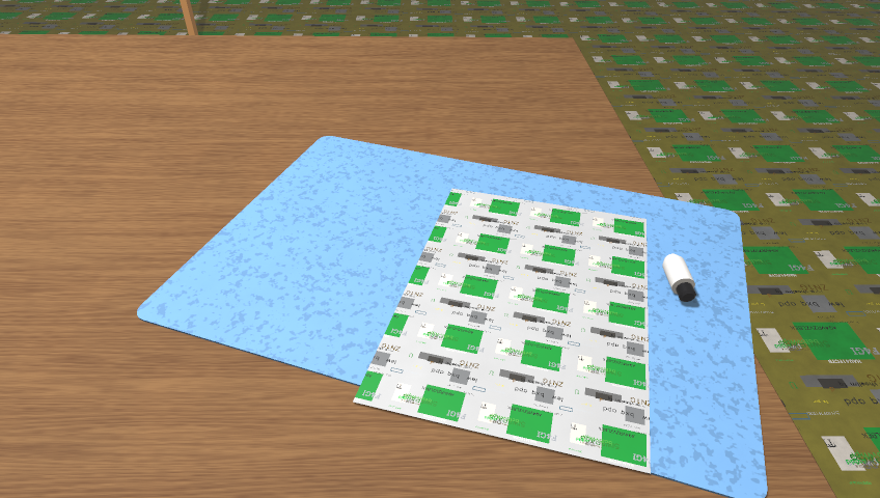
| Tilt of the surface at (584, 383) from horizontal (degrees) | 0 |
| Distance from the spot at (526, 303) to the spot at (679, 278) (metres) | 0.136 |
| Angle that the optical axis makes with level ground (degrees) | 39 |
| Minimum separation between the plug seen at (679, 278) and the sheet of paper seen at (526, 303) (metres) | 0.014 |
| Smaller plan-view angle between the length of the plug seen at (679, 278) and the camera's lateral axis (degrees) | 88 |
